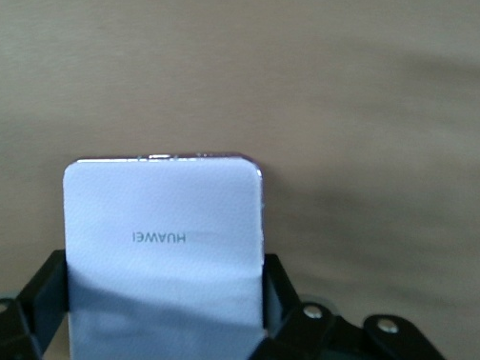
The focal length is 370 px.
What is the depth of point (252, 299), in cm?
12.7
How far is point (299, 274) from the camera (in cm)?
15.3
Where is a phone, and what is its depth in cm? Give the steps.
Location: (165, 231)
Edge pixels: (67, 259), (263, 256)
Apparent size = √((263 − 67)² + (259 − 256)²) = 196 px
True size ≈ 7.0 cm
Distance from the camera = focal length × true size ÷ apparent size = 370 × 7.0 ÷ 196 = 13.2 cm
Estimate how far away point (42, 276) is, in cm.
13.0
